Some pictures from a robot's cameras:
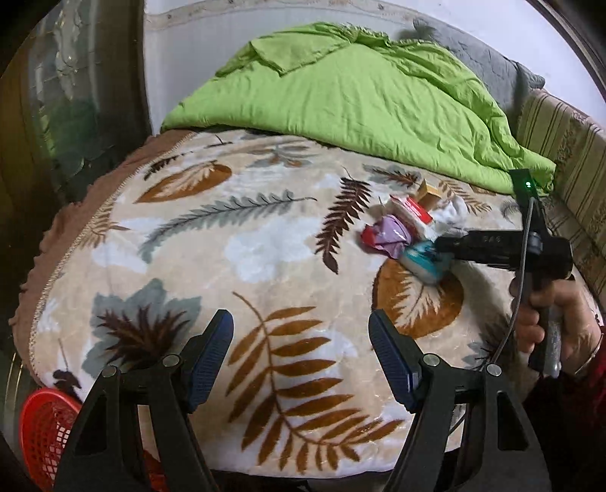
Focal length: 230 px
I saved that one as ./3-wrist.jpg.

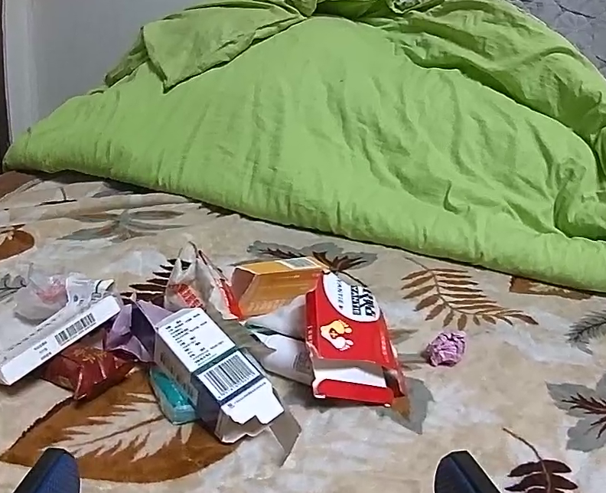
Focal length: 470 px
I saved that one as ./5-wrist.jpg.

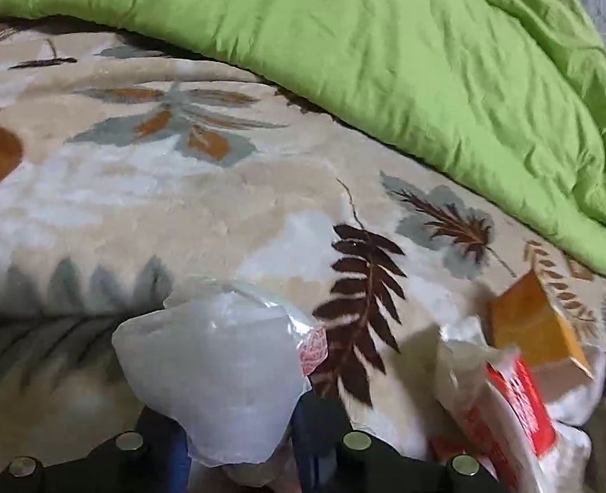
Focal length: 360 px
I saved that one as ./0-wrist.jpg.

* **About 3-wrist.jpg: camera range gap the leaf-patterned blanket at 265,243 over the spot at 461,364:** 0.095 metres
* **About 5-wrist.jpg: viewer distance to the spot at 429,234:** 0.595 metres
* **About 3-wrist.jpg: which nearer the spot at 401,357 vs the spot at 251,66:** the spot at 401,357
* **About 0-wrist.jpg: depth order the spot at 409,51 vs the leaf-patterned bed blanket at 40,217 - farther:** the spot at 409,51
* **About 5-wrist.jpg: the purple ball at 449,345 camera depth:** 0.381 metres
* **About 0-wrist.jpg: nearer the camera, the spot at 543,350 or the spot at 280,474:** the spot at 280,474
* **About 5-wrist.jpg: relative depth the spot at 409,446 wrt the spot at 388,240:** -0.318 metres
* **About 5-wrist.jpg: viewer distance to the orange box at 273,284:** 0.385 metres
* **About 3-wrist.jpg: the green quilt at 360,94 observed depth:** 0.495 metres
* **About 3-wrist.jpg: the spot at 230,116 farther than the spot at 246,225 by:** 0.200 metres
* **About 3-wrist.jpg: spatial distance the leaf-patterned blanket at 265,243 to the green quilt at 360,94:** 0.501 metres
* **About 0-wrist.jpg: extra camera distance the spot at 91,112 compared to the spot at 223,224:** 0.041 metres
